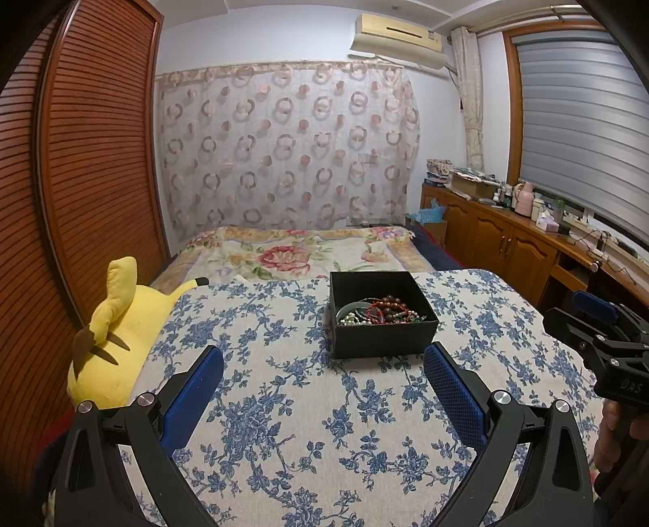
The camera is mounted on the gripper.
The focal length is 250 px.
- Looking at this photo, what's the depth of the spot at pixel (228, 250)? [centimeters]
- Approximately 123.8 centimeters.
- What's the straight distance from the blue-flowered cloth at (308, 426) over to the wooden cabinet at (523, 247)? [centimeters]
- Approximately 155.7 centimeters.
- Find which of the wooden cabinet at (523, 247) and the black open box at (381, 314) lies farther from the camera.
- The wooden cabinet.
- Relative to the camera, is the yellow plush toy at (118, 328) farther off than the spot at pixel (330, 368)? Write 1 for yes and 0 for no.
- 1
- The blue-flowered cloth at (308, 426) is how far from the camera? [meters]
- Approximately 0.221 meters.
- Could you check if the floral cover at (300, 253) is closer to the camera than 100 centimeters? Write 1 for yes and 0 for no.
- 0
